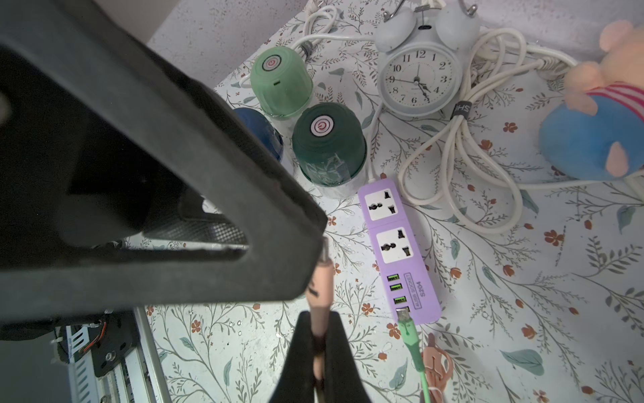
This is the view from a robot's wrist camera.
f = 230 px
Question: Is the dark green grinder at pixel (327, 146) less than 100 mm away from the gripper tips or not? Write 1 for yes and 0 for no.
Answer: 0

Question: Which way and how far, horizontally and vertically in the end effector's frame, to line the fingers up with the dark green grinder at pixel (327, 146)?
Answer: 7 mm to the right, then 26 mm up

